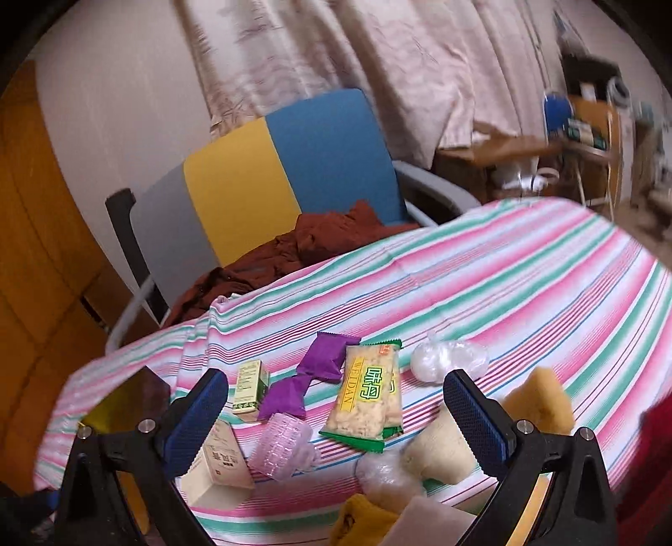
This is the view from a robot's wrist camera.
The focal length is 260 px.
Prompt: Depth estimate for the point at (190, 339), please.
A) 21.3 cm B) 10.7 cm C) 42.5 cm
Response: C

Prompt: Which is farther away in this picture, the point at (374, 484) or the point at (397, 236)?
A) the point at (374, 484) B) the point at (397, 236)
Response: B

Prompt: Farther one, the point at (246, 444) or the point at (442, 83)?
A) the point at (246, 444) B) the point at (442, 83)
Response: B

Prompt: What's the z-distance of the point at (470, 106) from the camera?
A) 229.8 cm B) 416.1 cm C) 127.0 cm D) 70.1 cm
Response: D

